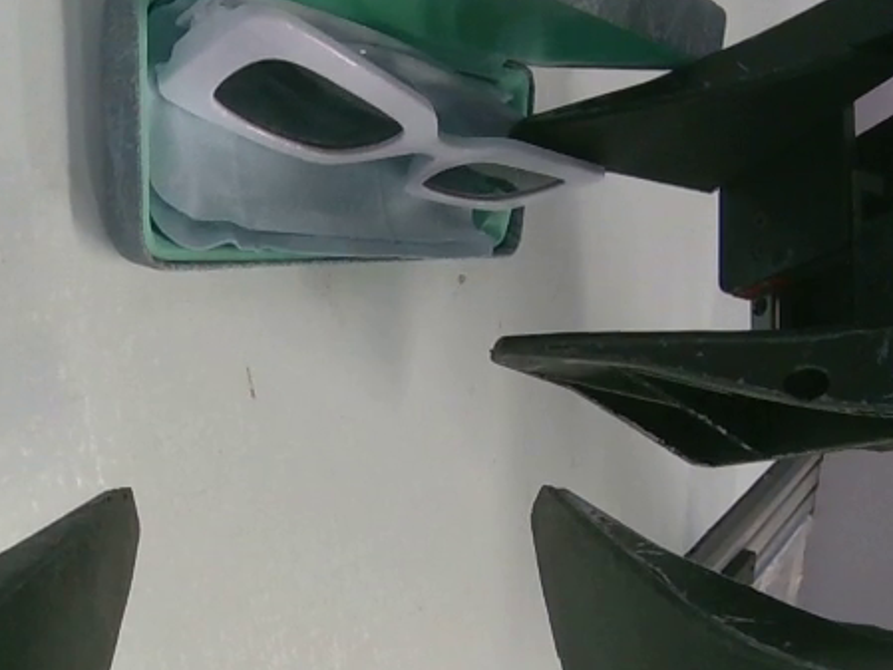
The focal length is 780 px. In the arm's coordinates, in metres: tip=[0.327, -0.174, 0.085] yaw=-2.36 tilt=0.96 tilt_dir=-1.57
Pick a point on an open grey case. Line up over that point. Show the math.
Open grey case: pixel (120, 136)
Where the gripper would land: (121, 412)
Gap right in the image ~ 0.000 m
Gap up in the image ~ 0.069 m
Image right, in the arm's axes = (cos(yaw), sin(yaw)) = (cos(-2.36), sin(-2.36)) = (-0.710, -0.704)
Image up, in the arm's axes = (-sin(yaw), cos(yaw)) = (0.704, -0.710)
Move = gap right * image right + gap up * image up = 0.000 * (-0.710, -0.704) + 0.069 * (0.704, -0.710) = (0.049, -0.049) m
New position = tip + move = (0.327, -0.174) + (0.049, -0.049) = (0.376, -0.223) m
Distance to move = sqrt(0.049**2 + (-0.049)**2) = 0.069 m
Lined up before moving (within 0.02 m)? 0.069 >= 0.02, so no
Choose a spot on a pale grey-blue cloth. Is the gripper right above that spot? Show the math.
Pale grey-blue cloth: pixel (219, 183)
Where the gripper would land: (121, 412)
Gap right in the image ~ 0.029 m
Gap up in the image ~ 0.057 m
Image right, in the arm's axes = (cos(yaw), sin(yaw)) = (cos(-2.36), sin(-2.36)) = (-0.710, -0.704)
Image up, in the arm's axes = (-sin(yaw), cos(yaw)) = (0.704, -0.710)
Move = gap right * image right + gap up * image up = 0.029 * (-0.710, -0.704) + 0.057 * (0.704, -0.710) = (0.020, -0.061) m
New position = tip + move = (0.327, -0.174) + (0.020, -0.061) = (0.347, -0.235) m
Distance to move = sqrt(0.020**2 + (-0.061)**2) = 0.064 m
Lined up (within 0.02 m)? 0.064 >= 0.02, so no
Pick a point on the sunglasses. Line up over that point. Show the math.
Sunglasses: pixel (355, 114)
Where the gripper would land: (121, 412)
Gap right in the image ~ 0.061 m
Gap up in the image ~ 0.075 m
Image right, in the arm's axes = (cos(yaw), sin(yaw)) = (cos(-2.36), sin(-2.36)) = (-0.710, -0.704)
Image up, in the arm's axes = (-sin(yaw), cos(yaw)) = (0.704, -0.710)
Move = gap right * image right + gap up * image up = 0.061 * (-0.710, -0.704) + 0.075 * (0.704, -0.710) = (0.009, -0.096) m
New position = tip + move = (0.327, -0.174) + (0.009, -0.096) = (0.336, -0.270) m
Distance to move = sqrt(0.009**2 + (-0.096)**2) = 0.096 m
Lined up before moving (within 0.02 m)? 0.096 >= 0.02, so no
